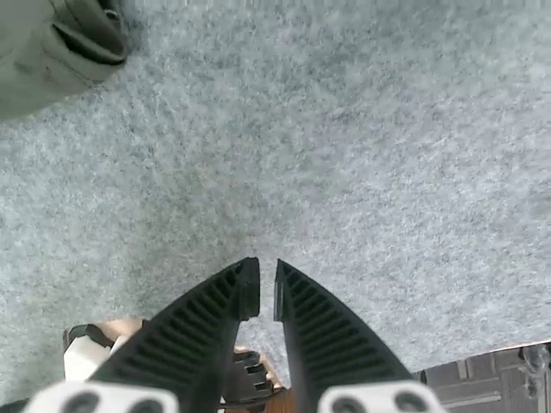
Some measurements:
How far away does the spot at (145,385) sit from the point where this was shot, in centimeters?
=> About 8 cm
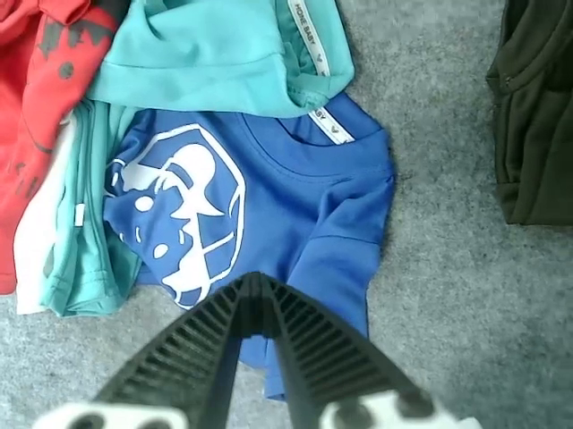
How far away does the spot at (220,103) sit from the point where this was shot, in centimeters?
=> About 26 cm
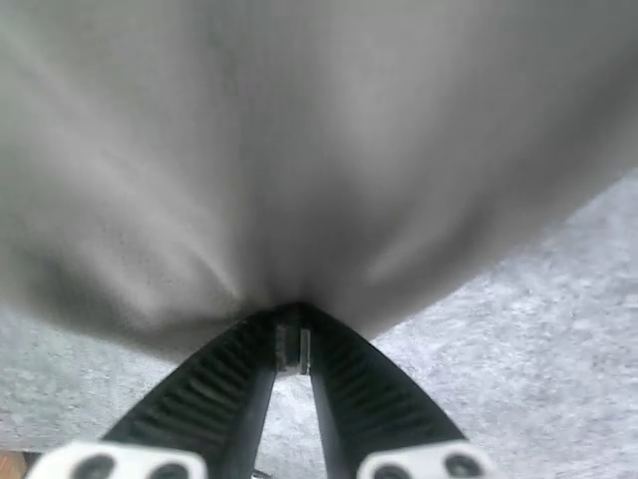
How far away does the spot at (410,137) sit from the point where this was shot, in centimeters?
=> About 9 cm
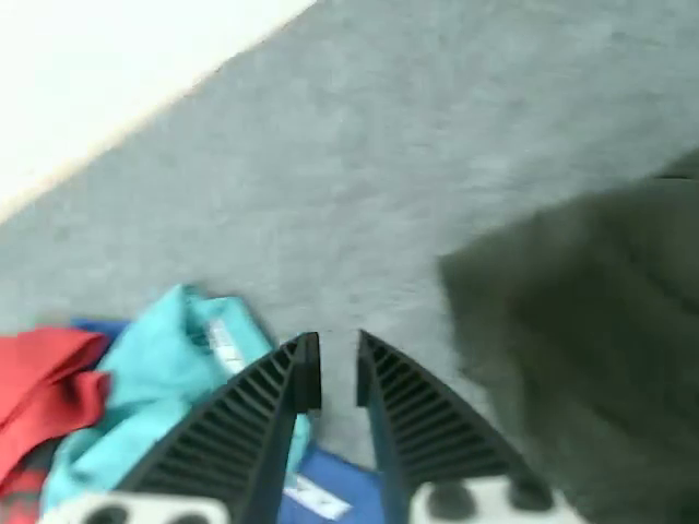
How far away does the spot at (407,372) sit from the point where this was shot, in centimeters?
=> About 11 cm
